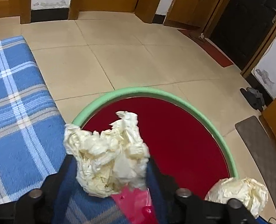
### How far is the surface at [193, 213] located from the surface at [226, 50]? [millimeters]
The surface at [226, 50] lies at a distance from the surface at [193, 213] of about 2695 mm.

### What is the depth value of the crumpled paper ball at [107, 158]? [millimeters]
From the viewpoint of this photo, the crumpled paper ball at [107, 158] is 115 mm away.

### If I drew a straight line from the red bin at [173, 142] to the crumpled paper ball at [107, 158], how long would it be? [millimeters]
The direct distance between the red bin at [173, 142] and the crumpled paper ball at [107, 158] works out to 208 mm.

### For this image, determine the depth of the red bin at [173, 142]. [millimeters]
The red bin at [173, 142] appears at a camera distance of 305 mm.

